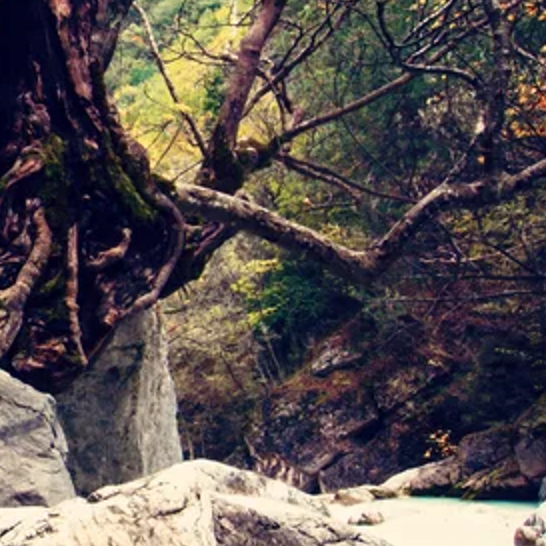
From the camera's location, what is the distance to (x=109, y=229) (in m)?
5.53

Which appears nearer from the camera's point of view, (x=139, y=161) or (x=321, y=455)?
(x=139, y=161)

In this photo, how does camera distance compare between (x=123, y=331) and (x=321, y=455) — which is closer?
(x=123, y=331)

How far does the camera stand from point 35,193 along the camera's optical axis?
17.0 ft

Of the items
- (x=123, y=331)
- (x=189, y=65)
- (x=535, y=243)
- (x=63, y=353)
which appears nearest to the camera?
(x=63, y=353)

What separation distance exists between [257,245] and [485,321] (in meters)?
7.57

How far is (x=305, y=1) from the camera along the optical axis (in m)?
22.6

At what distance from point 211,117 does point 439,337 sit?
7.92 m

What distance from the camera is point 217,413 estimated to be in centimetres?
2115

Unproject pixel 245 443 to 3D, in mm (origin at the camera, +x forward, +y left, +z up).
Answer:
(19587, 600, -3440)

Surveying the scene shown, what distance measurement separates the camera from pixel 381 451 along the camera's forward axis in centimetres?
1679

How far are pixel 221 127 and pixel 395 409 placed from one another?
10485 millimetres

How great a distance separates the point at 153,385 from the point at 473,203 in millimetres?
2551

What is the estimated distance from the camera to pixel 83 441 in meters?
6.15

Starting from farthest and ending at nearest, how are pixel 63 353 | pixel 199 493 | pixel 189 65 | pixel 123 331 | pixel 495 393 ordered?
pixel 189 65 > pixel 495 393 > pixel 123 331 > pixel 63 353 > pixel 199 493

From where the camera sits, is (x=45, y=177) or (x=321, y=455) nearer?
(x=45, y=177)

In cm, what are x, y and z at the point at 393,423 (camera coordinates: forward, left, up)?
(1696, -204, -258)

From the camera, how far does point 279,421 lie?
18652mm

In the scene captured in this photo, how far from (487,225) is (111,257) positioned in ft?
32.3

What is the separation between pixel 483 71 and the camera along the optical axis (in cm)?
1488

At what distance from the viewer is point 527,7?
7.90m

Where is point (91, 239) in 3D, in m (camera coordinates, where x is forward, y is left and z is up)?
(5.46, 1.06, 0.20)

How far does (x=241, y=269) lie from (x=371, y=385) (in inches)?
193
